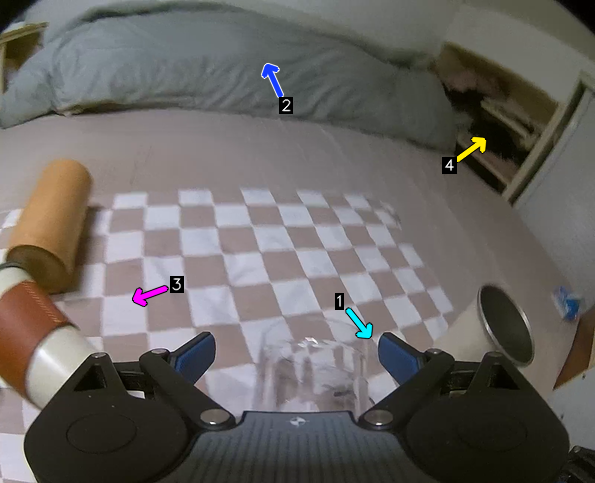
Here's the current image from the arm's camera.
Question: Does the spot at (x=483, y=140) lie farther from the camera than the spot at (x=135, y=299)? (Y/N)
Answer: Y

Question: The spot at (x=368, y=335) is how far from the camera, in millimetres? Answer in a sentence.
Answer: It's roughly 260 mm from the lens.

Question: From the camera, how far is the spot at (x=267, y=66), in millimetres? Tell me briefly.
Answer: Depth: 710 mm.

